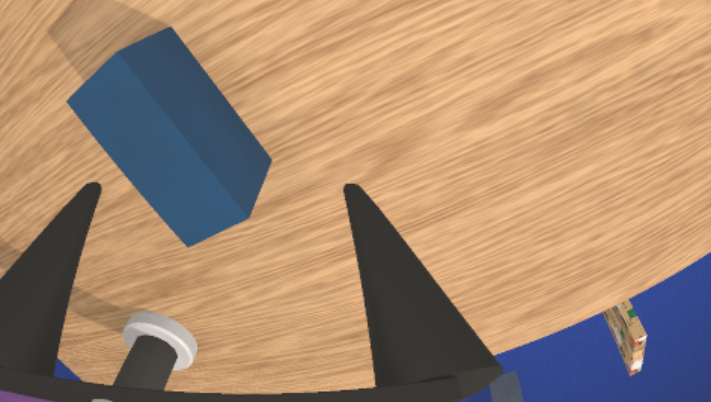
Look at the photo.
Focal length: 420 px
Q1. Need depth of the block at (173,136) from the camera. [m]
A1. 0.221 m.

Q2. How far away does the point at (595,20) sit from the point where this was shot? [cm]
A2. 25.5 cm.

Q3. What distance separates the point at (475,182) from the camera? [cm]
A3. 32.6 cm.

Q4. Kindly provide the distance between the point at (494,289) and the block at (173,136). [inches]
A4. 12.4 in.

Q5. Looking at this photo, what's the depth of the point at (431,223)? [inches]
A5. 13.6 in.

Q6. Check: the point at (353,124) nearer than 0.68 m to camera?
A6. Yes.

